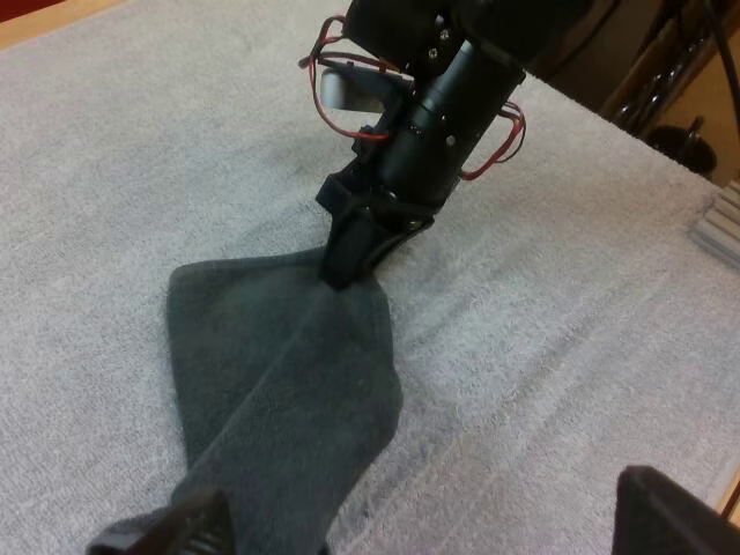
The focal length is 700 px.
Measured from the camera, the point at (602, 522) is 40.6 cm away.
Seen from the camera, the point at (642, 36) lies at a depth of 112.1 cm.
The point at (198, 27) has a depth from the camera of 62.6 cm.
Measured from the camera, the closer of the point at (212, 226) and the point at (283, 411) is the point at (283, 411).
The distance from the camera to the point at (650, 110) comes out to 102.3 cm.
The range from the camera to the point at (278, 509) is 37.9 cm.
